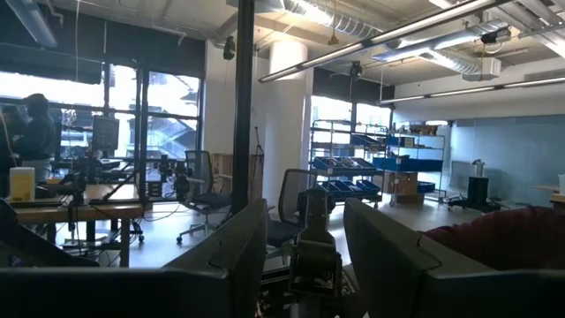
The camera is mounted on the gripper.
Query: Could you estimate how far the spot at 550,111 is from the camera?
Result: 4081mm.
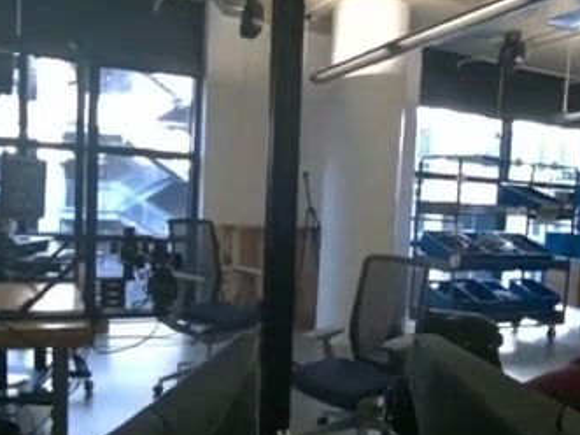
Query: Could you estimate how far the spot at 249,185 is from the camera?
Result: 4649mm.
